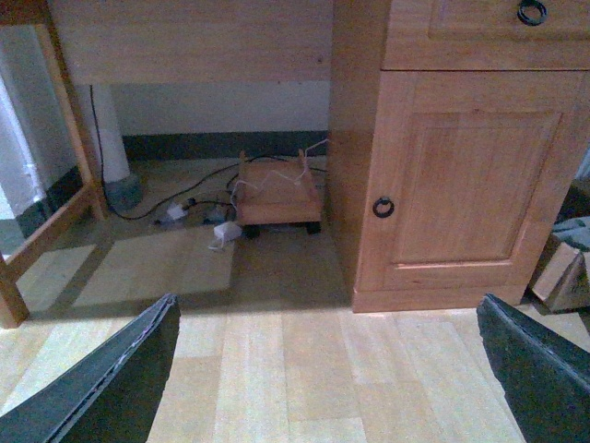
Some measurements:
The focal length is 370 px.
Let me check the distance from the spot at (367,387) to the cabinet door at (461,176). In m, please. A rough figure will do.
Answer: about 0.44 meters
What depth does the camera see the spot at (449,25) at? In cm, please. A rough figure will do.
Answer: about 55 centimeters
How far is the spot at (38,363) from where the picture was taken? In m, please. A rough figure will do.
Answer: about 0.73 meters
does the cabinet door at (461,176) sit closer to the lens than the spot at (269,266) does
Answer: yes
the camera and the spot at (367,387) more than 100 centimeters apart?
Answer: no
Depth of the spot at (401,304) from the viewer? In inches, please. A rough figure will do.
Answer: about 33 inches
